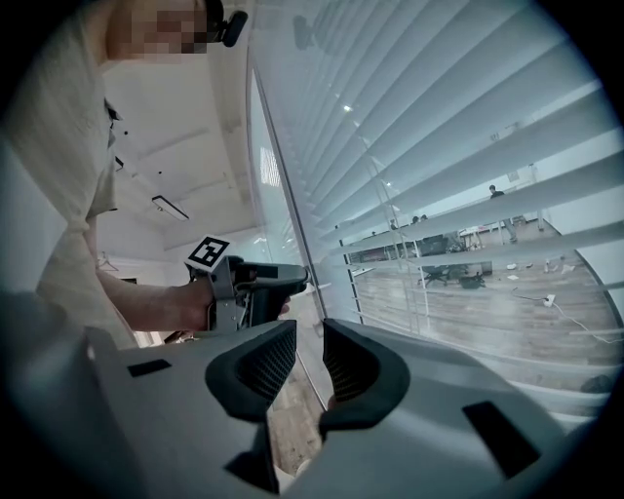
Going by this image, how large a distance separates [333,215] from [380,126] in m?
0.124

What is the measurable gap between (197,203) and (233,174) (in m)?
1.298

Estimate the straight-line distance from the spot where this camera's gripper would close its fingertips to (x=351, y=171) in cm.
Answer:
15.4

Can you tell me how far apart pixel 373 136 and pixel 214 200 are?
4.161 m

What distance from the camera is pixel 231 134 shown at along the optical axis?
1872 mm

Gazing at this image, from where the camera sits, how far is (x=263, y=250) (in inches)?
165.52

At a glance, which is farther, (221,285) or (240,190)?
(240,190)

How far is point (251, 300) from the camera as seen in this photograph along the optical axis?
208mm

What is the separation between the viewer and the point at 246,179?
307.4 cm

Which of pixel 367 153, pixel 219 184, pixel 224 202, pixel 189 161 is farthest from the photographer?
pixel 224 202

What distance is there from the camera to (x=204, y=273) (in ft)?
0.613

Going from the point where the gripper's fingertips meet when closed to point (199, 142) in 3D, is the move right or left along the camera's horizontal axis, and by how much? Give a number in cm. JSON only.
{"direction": "left", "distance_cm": 179.5}

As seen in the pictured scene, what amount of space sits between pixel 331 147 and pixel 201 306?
28.1 centimetres

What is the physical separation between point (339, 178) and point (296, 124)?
0.538ft

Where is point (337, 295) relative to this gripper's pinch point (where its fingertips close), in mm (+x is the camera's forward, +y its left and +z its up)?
(127, -51, -30)

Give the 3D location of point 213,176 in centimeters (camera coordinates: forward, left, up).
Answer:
(256.9, 203.9, 143.9)

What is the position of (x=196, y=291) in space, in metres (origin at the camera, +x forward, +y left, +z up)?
(0.180, 0.169, -0.068)

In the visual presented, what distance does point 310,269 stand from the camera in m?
0.239

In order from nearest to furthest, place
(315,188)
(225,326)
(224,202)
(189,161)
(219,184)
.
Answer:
(225,326) → (315,188) → (189,161) → (219,184) → (224,202)

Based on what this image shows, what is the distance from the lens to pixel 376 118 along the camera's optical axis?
9.8 centimetres

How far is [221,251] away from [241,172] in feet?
10.878

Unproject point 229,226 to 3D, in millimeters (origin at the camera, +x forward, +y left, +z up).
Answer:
(3901, 2340, 555)

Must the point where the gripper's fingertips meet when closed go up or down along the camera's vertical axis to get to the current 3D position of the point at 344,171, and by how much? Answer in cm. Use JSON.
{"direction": "up", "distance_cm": 14.2}

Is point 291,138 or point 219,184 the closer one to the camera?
point 291,138

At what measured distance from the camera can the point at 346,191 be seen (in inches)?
6.68

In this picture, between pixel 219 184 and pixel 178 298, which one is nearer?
pixel 178 298

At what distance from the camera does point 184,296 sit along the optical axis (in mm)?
173
